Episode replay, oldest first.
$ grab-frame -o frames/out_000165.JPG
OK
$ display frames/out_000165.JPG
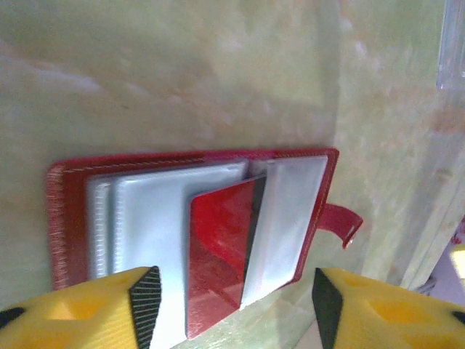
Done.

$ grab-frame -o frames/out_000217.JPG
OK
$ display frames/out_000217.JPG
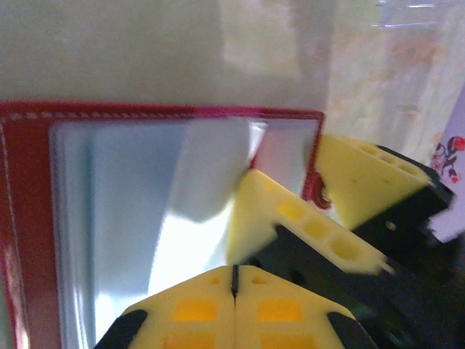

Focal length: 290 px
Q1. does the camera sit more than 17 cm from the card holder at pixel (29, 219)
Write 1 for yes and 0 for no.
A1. 0

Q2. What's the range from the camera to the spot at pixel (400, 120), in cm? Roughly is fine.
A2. 30 cm

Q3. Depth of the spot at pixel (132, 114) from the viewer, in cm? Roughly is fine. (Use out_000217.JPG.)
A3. 9 cm

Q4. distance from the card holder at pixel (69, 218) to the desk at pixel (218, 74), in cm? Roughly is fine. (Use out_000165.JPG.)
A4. 8 cm

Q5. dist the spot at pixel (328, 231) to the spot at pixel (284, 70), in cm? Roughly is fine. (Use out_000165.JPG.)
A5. 14 cm

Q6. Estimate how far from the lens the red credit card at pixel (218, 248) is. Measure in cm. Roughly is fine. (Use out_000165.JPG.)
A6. 14 cm

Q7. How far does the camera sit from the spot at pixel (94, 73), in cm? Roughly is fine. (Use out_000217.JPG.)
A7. 8 cm

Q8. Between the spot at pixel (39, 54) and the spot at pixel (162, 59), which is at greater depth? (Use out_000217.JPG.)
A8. the spot at pixel (162, 59)

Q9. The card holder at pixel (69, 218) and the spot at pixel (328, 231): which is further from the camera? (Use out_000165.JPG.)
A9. the spot at pixel (328, 231)

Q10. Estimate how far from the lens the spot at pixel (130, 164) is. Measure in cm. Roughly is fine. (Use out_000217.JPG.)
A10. 9 cm

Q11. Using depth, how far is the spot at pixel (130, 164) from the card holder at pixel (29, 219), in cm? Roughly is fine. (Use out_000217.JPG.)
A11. 3 cm

